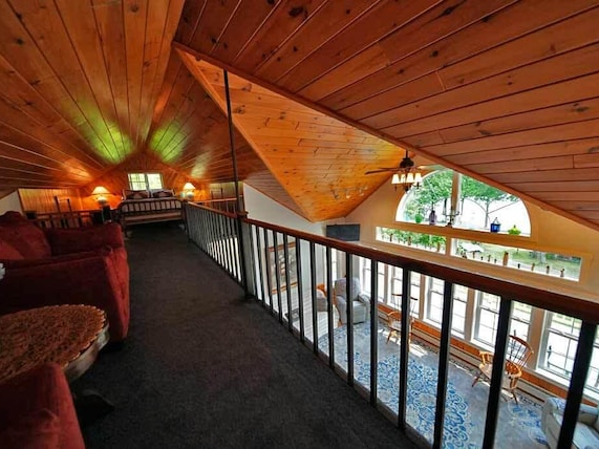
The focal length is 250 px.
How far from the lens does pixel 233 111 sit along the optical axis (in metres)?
2.74

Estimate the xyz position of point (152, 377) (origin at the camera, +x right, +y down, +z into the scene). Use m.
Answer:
(-0.83, 0.87, 1.46)

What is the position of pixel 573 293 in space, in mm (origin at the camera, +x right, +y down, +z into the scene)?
(4361, 1090, 3700)

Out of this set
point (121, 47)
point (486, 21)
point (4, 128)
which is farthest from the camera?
point (4, 128)

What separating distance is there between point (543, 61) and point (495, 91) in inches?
9.6

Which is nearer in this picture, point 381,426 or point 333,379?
point 381,426

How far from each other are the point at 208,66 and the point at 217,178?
412cm

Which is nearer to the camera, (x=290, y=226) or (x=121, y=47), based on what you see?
(x=121, y=47)

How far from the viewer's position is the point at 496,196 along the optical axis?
14.4 feet

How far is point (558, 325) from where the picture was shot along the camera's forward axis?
392cm

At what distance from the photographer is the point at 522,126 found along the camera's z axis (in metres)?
1.51

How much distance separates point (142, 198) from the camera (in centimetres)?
690

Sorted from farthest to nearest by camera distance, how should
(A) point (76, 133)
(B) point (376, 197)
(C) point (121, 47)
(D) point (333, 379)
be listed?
(B) point (376, 197), (A) point (76, 133), (C) point (121, 47), (D) point (333, 379)

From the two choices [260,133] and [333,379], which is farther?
[260,133]

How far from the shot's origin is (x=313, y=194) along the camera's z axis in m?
5.46

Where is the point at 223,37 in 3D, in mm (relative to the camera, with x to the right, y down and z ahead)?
(-481, -1211, 1633)

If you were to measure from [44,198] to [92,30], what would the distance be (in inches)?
224

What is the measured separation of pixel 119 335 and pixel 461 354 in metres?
5.89

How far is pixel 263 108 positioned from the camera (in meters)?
2.81

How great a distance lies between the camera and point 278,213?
6.85m

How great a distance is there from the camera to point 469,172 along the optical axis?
2.35 metres

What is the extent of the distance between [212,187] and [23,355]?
6.51m

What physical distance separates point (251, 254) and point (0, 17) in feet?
6.20
